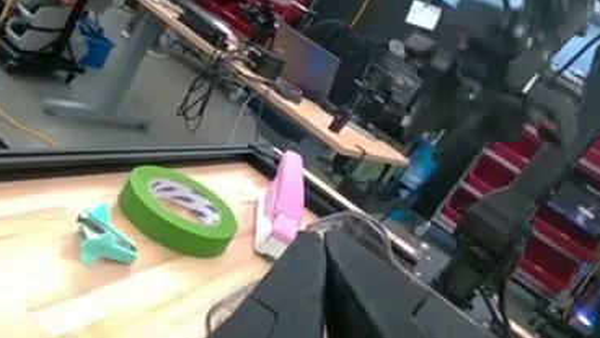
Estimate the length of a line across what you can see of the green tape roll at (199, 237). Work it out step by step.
Physical size ≈ 11.4 cm
Edge pixels: (126, 186), (232, 239)
Apparent size = √((232 - 126)² + (239 - 186)²) = 119 px
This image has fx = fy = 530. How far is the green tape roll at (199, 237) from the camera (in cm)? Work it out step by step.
Distance from the camera = focal length · physical size / apparent size = 530 · 11.4 / 119 = 50.8 cm
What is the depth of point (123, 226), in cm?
48.1
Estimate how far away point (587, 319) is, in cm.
365.3
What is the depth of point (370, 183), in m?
2.114
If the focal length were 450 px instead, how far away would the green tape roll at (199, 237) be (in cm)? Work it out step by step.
Distance from the camera = focal length · physical size / apparent size = 450 · 11.4 / 119 = 43.1 cm
